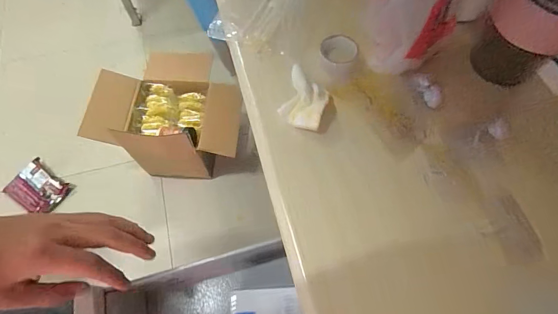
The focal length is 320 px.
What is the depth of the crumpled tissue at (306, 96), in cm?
32.9
